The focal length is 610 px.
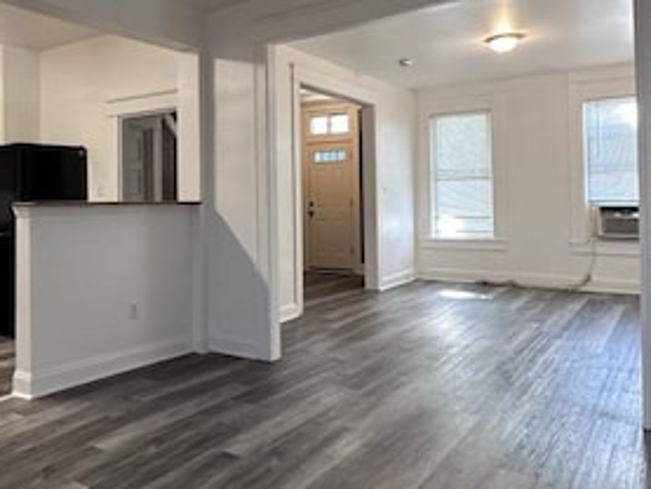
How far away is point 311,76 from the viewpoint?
20.1ft

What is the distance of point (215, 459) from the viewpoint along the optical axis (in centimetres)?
276

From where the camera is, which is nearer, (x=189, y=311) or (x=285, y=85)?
(x=189, y=311)

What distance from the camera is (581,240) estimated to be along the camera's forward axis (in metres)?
8.06

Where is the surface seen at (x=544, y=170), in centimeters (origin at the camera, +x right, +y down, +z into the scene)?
(258, -98, 813)

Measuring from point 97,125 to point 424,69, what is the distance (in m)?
3.82

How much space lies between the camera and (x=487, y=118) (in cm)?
847

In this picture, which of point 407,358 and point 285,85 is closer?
point 407,358

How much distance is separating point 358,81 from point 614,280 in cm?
376

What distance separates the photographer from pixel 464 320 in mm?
6044

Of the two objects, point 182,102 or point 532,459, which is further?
point 182,102

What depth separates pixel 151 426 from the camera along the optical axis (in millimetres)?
3092

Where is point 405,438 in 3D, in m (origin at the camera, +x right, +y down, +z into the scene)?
(0.34, 0.91, 3.15)

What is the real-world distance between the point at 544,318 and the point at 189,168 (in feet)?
11.9

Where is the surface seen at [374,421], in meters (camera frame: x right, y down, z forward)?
(0.21, 0.89, 3.36)

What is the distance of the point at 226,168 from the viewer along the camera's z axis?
4532 mm

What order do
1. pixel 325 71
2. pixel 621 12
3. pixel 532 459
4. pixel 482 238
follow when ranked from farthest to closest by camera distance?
pixel 482 238, pixel 325 71, pixel 621 12, pixel 532 459

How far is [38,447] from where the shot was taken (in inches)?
108

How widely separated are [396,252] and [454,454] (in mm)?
5388

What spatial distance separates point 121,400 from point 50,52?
161 inches

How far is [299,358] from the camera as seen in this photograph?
458 cm

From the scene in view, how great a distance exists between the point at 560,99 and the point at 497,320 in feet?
10.8

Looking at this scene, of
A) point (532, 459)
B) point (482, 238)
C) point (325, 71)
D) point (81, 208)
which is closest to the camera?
point (532, 459)
